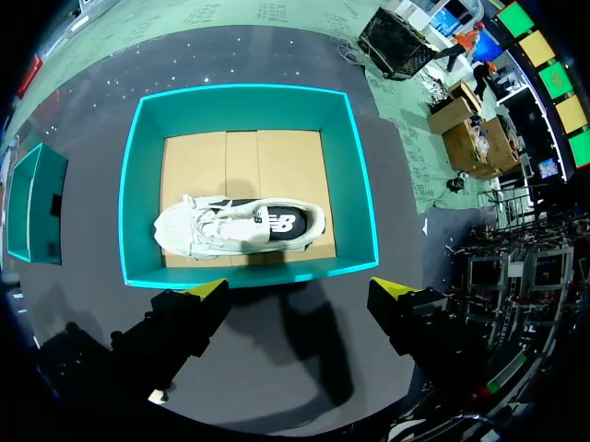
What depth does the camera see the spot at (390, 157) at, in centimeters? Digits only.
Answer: 48.8
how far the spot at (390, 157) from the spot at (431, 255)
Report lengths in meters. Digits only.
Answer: 1.442
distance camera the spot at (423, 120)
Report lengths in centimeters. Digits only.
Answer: 172.0
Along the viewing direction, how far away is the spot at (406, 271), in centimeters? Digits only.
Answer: 44.5
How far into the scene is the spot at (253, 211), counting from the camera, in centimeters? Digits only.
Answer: 28.2
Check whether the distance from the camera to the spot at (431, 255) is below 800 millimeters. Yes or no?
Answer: No.
